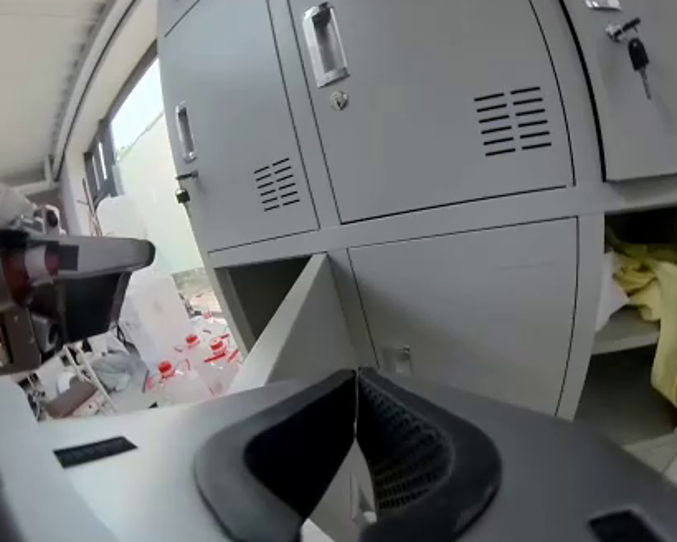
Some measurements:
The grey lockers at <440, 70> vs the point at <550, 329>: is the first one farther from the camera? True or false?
False
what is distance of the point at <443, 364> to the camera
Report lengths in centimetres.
Approximately 31.2 centimetres
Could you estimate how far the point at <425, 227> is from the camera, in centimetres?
Approximately 25.6 centimetres
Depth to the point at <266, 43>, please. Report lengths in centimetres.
Approximately 24.8 centimetres
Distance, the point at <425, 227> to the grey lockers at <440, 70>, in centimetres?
Approximately 16.4 centimetres
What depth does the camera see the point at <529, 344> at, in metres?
Approximately 0.249 metres
